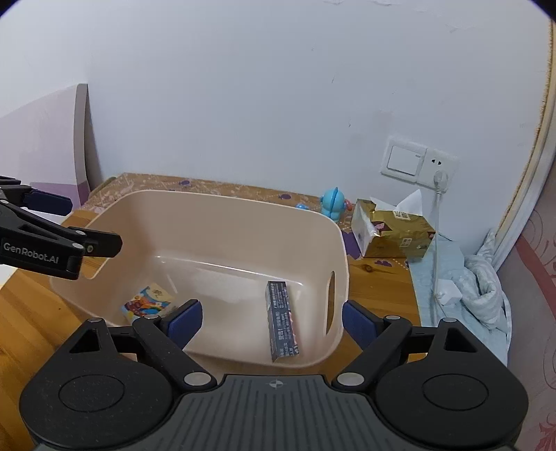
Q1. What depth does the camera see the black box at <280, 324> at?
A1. 29.3 cm

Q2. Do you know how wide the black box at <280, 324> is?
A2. 2.8 cm

